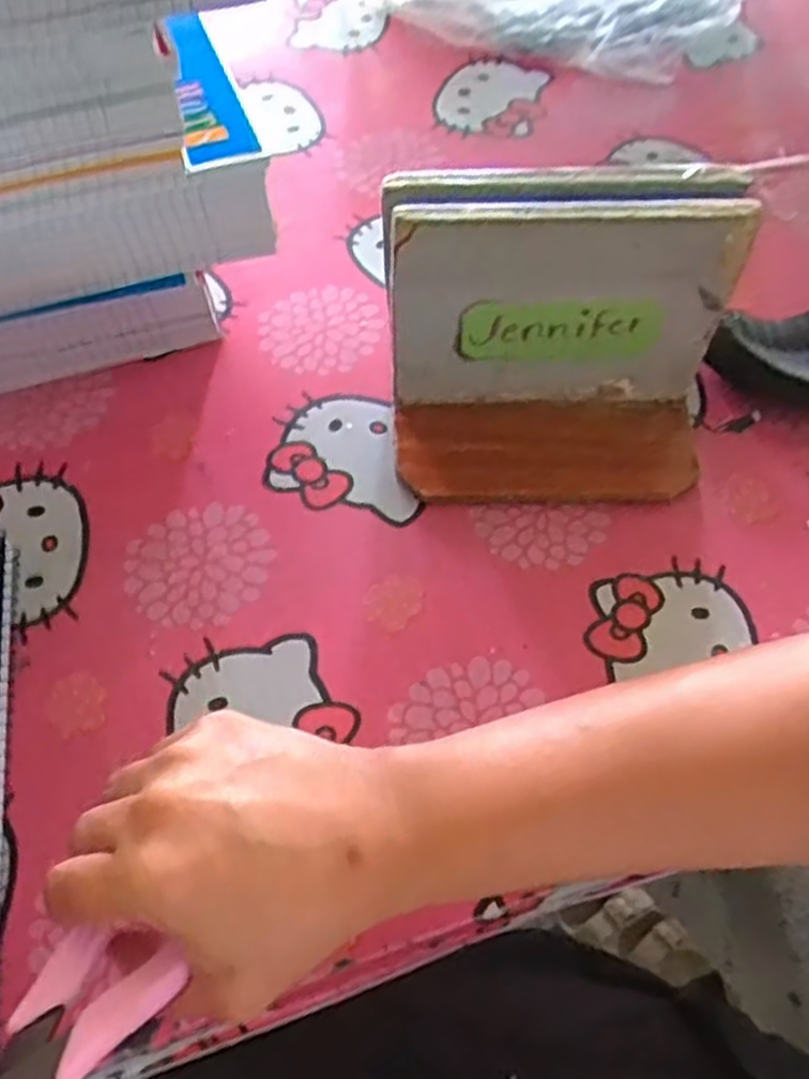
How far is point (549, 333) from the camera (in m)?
0.337
